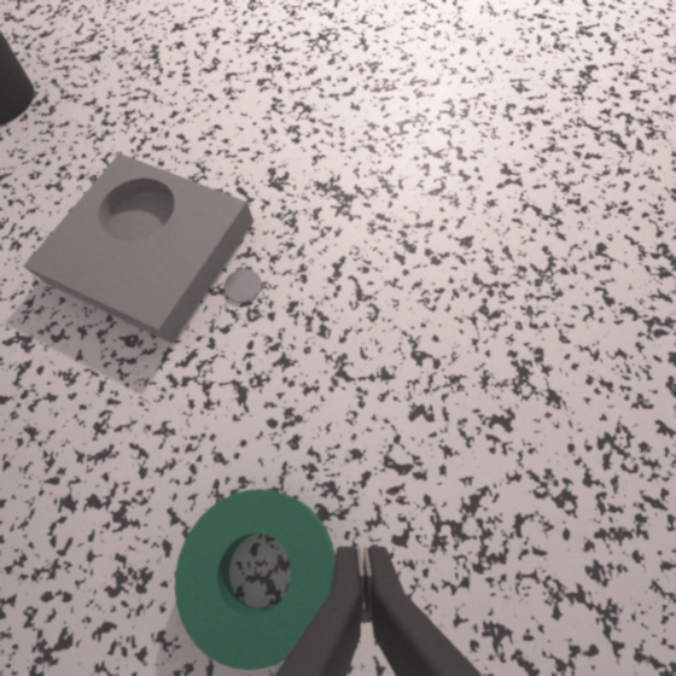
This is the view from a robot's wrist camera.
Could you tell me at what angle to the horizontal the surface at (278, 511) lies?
Approximately 0°.
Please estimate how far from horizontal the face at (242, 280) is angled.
Approximately 0°.
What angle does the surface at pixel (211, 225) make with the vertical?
Approximately 90°.
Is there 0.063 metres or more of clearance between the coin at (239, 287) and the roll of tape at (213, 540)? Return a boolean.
True
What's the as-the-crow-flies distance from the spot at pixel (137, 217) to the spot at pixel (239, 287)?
Approximately 0.085 metres.
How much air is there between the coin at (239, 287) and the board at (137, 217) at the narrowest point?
Approximately 0.007 metres.
